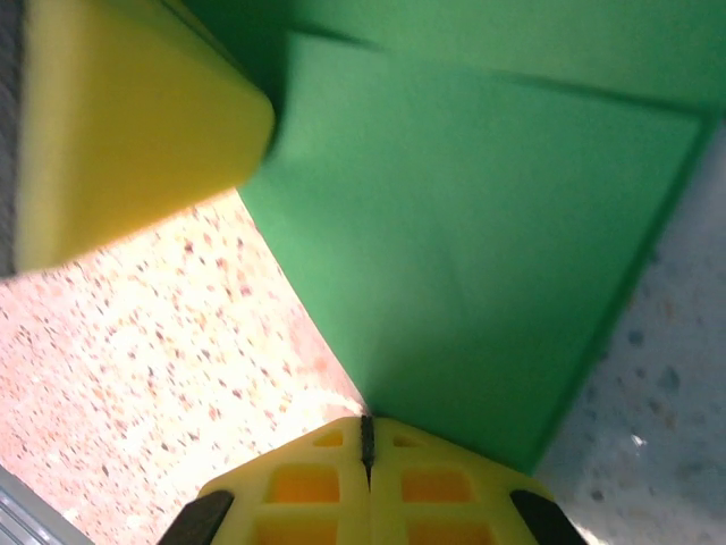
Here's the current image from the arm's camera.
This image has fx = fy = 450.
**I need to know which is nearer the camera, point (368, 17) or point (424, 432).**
Looks like point (368, 17).

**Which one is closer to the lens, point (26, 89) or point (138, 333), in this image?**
Point (26, 89).

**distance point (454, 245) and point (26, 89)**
It comes to 2.2 inches.

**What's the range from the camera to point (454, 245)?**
2.7 inches, roughly.

